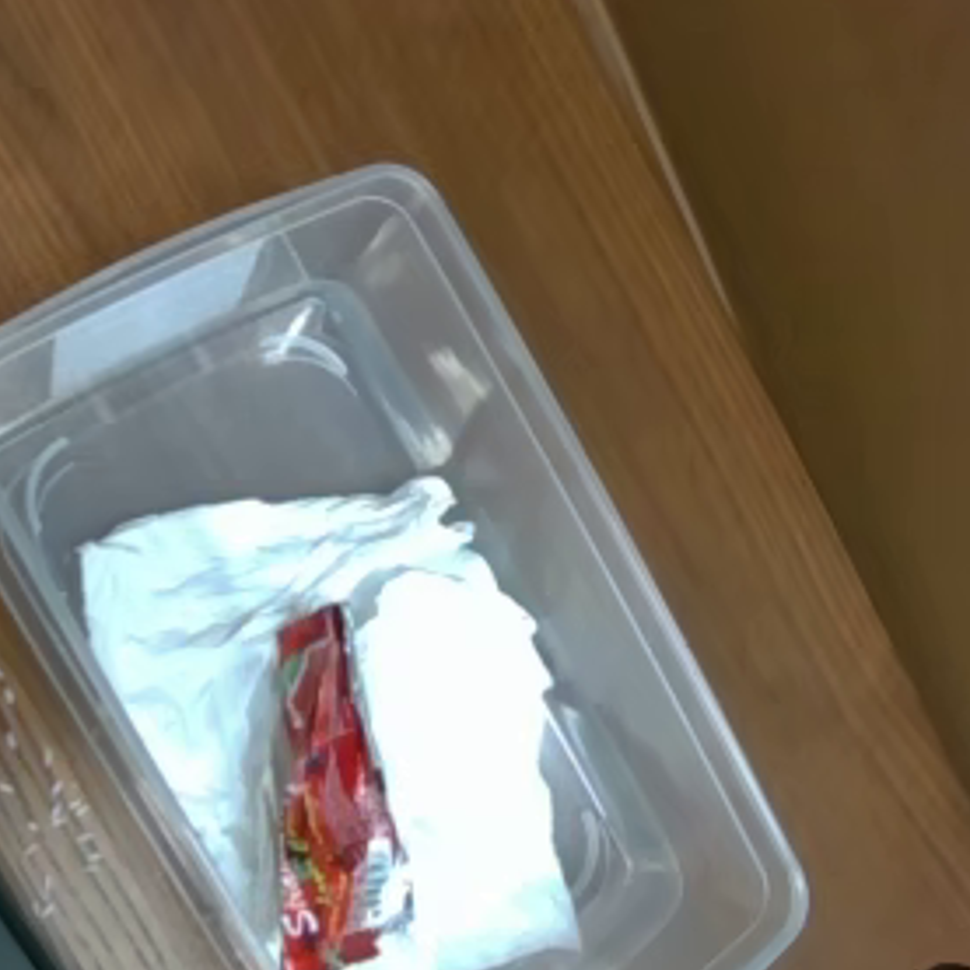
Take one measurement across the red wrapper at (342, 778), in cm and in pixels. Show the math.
Real span ≈ 13.0 cm
Edge pixels: (336, 610), (349, 964)
Span in pixels = sqrt((349 - 336)^2 + (964 - 610)^2) = 354 px
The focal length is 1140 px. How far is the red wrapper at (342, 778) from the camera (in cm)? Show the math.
Depth = focal length * real span / span in pixels = 1140 * 13.0 / 354 = 41.9 cm
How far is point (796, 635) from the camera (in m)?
0.554
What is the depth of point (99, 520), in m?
0.444
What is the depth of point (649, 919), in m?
0.500
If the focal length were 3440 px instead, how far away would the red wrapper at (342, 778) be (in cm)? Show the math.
Depth = focal length * real span / span in pixels = 3440 * 13.0 / 354 = 126.3 cm
